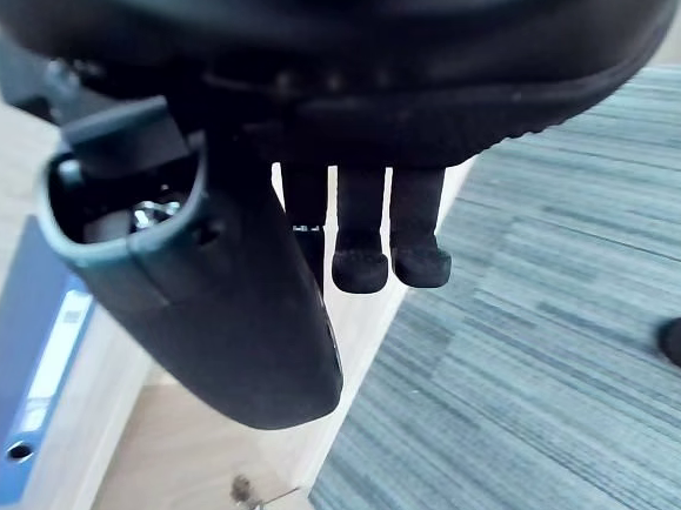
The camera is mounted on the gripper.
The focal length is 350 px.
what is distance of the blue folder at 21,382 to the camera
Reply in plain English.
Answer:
I'd estimate 41.3 centimeters.
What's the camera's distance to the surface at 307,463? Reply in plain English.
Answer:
I'd estimate 68.6 centimeters.
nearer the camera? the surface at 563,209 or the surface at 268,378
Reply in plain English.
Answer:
The surface at 268,378 is nearer.
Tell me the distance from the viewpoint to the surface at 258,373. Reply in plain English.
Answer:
Roughly 8.7 centimeters from the viewpoint.
